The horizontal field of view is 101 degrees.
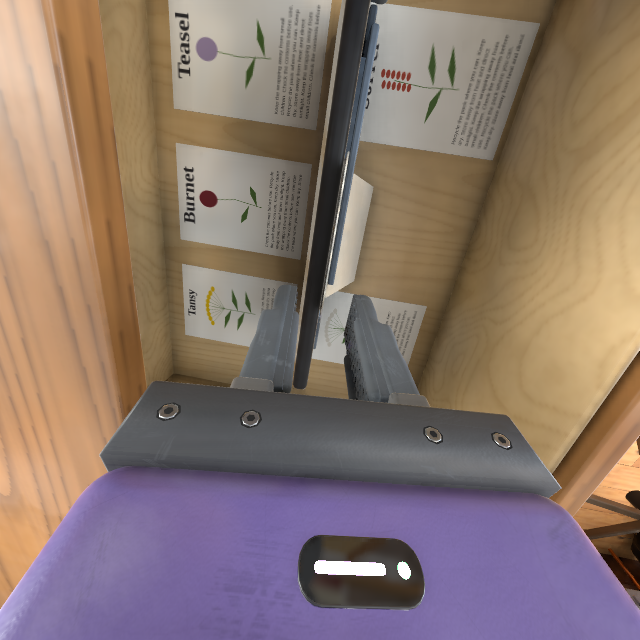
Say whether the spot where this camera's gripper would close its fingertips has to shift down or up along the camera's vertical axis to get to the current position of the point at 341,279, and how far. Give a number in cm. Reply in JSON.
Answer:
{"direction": "up", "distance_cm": 3.5}

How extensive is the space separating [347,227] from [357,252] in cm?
5.9

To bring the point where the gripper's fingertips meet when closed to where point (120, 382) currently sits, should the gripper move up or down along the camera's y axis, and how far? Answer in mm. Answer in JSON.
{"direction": "down", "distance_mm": 33}

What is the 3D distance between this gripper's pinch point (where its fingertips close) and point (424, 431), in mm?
99

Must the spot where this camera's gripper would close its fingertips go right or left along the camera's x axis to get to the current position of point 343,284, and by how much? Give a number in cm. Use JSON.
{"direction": "right", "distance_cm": 2.3}

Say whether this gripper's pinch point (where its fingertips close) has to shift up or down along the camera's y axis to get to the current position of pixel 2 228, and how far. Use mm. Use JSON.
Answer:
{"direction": "up", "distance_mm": 27}

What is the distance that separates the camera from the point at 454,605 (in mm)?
38

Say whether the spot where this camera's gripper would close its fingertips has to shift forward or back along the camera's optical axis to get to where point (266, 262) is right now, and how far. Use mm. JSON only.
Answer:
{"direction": "forward", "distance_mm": 164}

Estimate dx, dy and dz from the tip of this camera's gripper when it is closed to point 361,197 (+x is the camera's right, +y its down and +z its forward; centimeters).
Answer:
(3.7, -10.8, 8.8)

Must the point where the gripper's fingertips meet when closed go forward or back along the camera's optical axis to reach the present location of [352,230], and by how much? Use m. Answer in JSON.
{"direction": "forward", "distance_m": 0.092}

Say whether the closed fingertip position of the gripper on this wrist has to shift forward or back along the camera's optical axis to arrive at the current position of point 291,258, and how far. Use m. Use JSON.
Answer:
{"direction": "forward", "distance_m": 0.159}

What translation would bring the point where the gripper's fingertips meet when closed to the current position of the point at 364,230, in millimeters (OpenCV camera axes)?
(48, -93, 132)

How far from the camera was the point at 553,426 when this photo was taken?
5.87 inches

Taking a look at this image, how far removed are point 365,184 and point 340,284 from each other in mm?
94

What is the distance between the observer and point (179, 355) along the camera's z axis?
38.1 centimetres

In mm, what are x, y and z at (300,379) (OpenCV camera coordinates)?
(-17, 50, 221)

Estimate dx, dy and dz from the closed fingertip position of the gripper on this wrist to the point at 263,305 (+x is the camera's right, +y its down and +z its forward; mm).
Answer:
(-74, -13, 185)

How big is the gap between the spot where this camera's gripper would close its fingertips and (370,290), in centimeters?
17.7

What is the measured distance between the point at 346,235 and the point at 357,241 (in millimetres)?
43

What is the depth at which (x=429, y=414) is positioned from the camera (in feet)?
0.22
